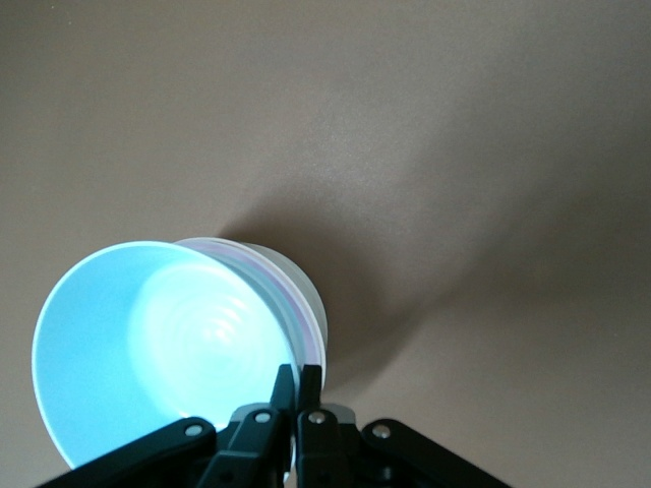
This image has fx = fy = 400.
[INFO] nearer of the point at column 491, row 280 and the point at column 5, row 129: The point at column 491, row 280.
[INFO] distant one of the point at column 413, row 448, the point at column 460, row 113: The point at column 460, row 113.
[INFO] the point at column 547, row 326 camera depth: 19.9 centimeters.
[INFO] the point at column 227, row 115 depth value: 23.1 centimeters.
[INFO] lens-to-point at column 134, row 322 distance: 20.2 centimeters.
